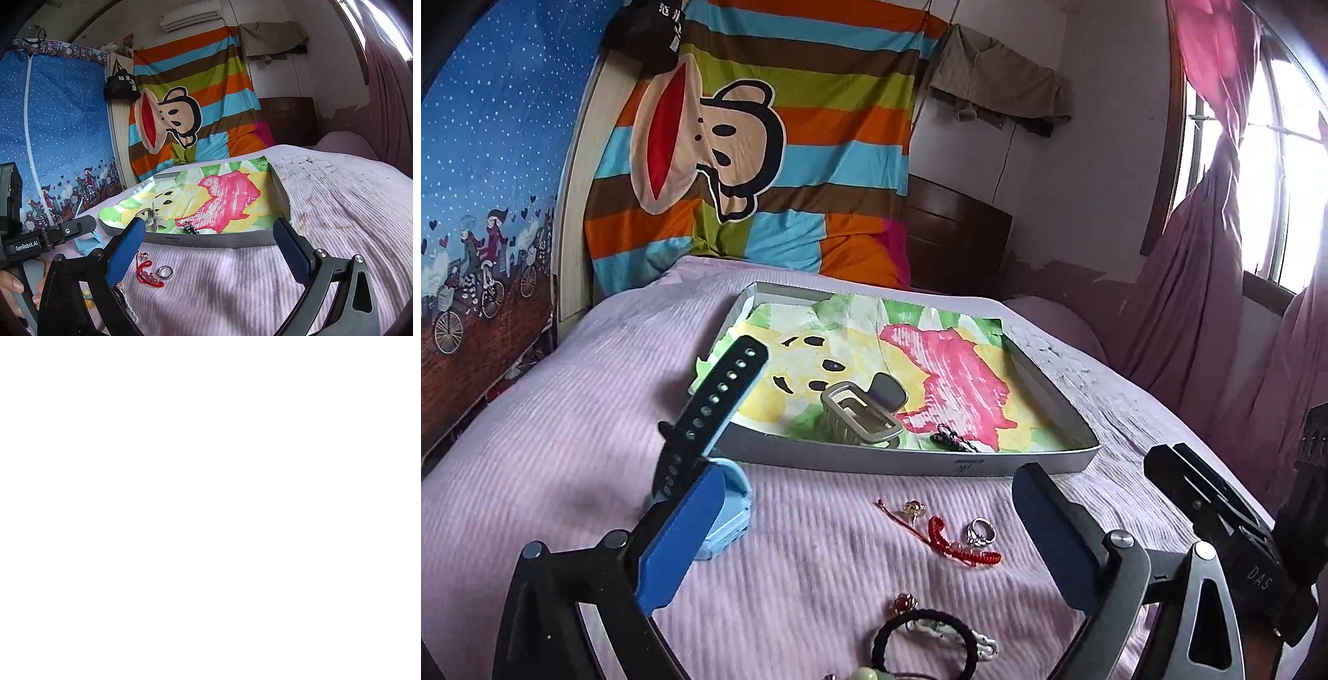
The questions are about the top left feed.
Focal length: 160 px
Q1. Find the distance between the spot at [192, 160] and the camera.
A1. Looks like 126.1 centimeters.

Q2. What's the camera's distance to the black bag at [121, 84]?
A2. Roughly 100.4 centimeters.

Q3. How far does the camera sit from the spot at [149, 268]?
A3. Its depth is about 17.5 centimeters.

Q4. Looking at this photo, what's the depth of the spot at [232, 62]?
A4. Its depth is about 129.7 centimeters.

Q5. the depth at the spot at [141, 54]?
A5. Around 133.0 centimeters.

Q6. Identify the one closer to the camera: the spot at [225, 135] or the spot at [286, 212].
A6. The spot at [286, 212] is closer to the camera.

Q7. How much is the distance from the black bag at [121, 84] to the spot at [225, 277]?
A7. ~140.4 centimeters

